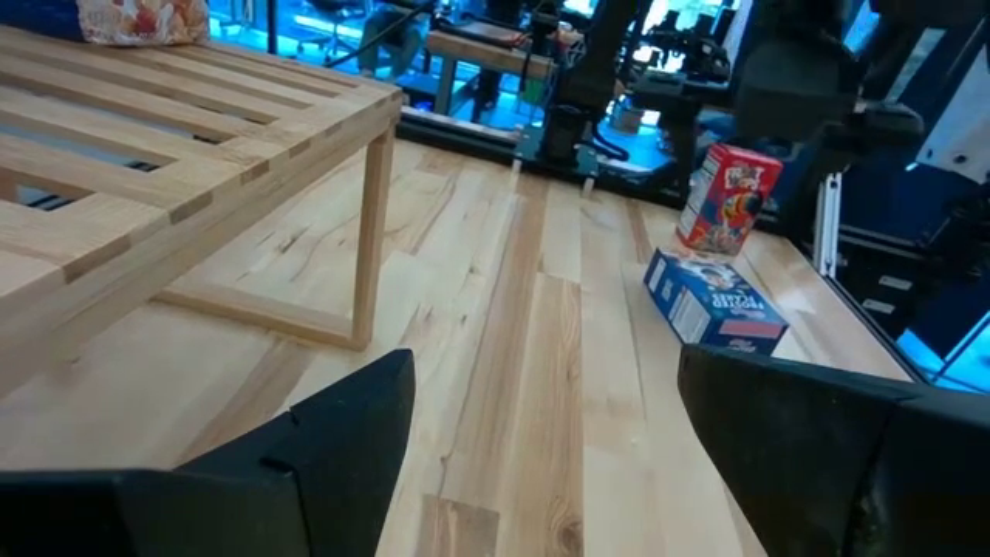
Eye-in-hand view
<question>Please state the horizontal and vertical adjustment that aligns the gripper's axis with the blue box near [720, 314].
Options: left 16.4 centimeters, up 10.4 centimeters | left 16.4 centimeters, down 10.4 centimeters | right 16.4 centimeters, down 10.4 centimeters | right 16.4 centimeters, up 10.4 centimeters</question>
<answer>right 16.4 centimeters, down 10.4 centimeters</answer>
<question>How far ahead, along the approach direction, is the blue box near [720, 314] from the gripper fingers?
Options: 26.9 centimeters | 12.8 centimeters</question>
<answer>26.9 centimeters</answer>
